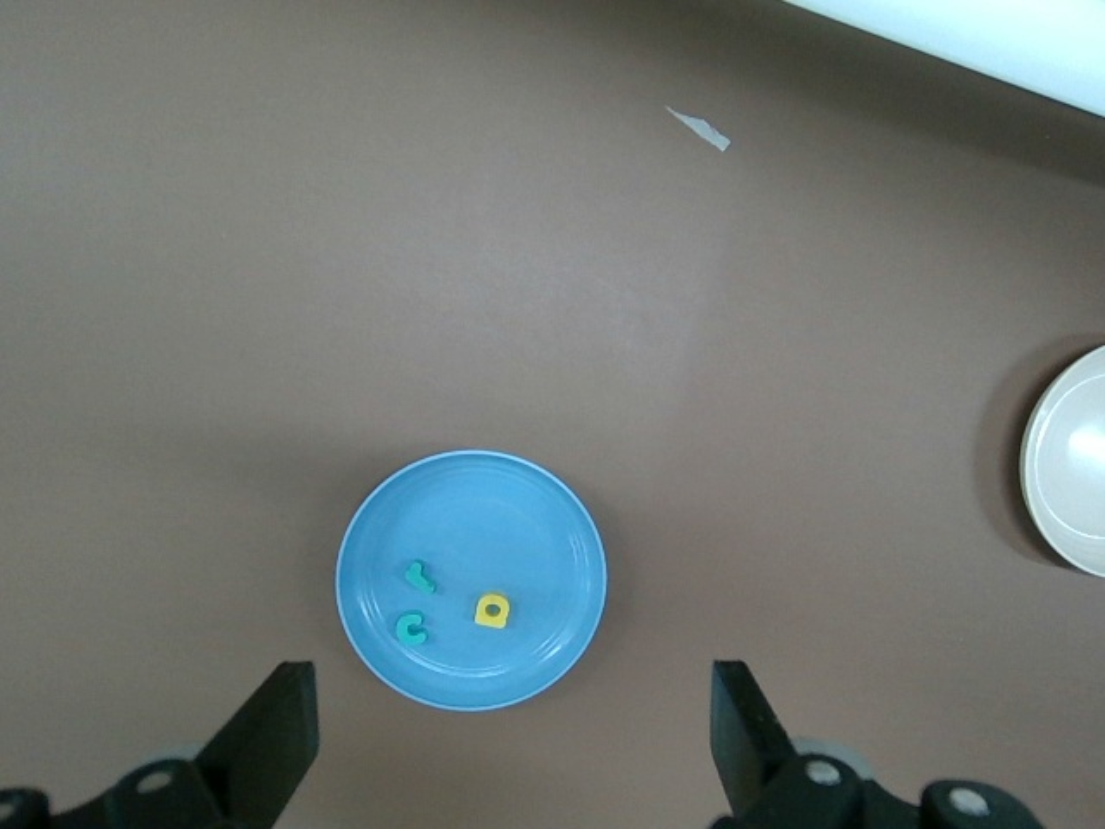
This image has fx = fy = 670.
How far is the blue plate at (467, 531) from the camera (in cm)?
49.1
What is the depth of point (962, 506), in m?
0.547
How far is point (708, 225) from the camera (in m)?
0.508
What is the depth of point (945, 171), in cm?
52.0
